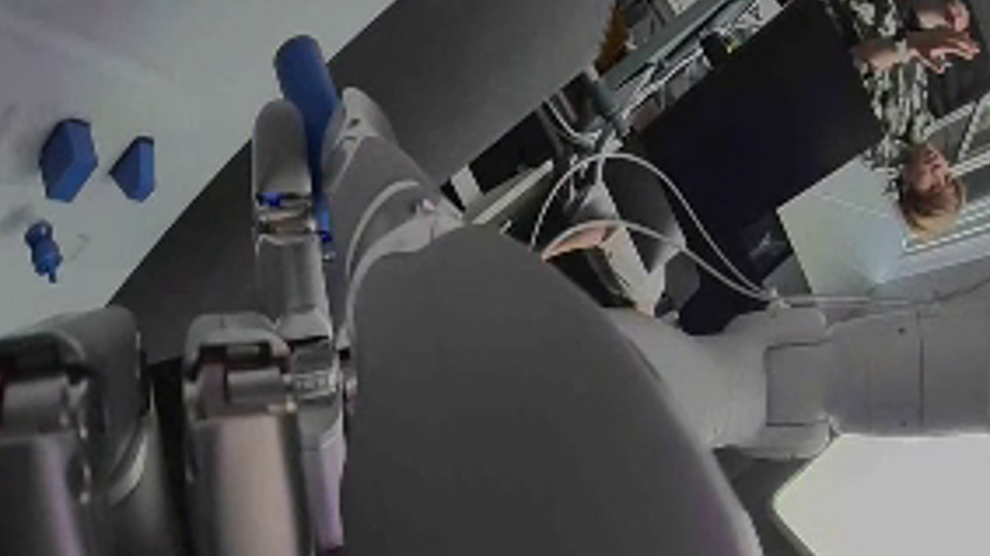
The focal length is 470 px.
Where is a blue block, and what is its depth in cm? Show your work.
Location: (68, 162)
Endpoints: (68, 120), (68, 201)
Apparent size = 201 − 120 = 81 px
True size ≈ 2.5 cm
Distance = focal length × true size ÷ apparent size = 470 × 2.5 ÷ 81 = 14.5 cm
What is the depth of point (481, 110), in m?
0.516
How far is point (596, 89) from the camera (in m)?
1.035
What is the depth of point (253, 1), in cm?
17.4
